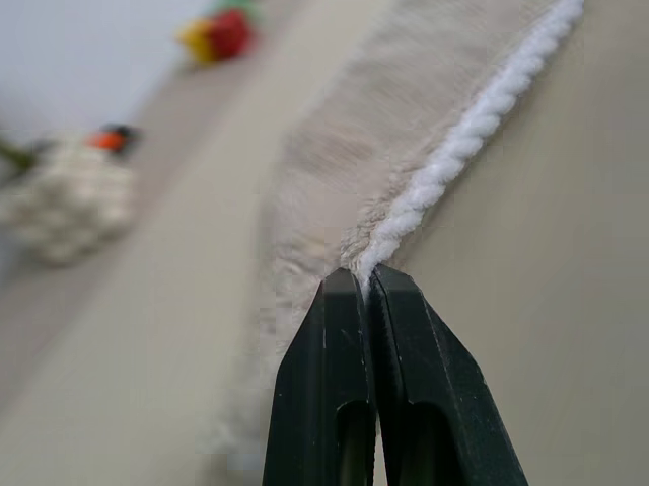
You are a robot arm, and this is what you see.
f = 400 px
The surface at (349,252) is how far from the camera? Tell me briefly.
Maybe 101 mm.

Camera distance of the surface at (327,337)? Tell me briefly.
About 68 mm from the camera.

Do you think the surface at (360,296) or the surface at (45,208) is closer to the camera? Tell me briefly.
It looks like the surface at (360,296) is nearer.

From where this photo was taken, how far away is the surface at (421,182)? Tell me briefly.
112 mm from the camera.

Let me know the depth of the surface at (345,359). Tell me briefly.
Maybe 64 mm.

Give me the range from the camera to the surface at (54,241). Tell me briefly.
349 mm or so.

Any idea how far the surface at (54,241) is from the surface at (360,296)? Tell me briefly.
Looks like 366 mm.

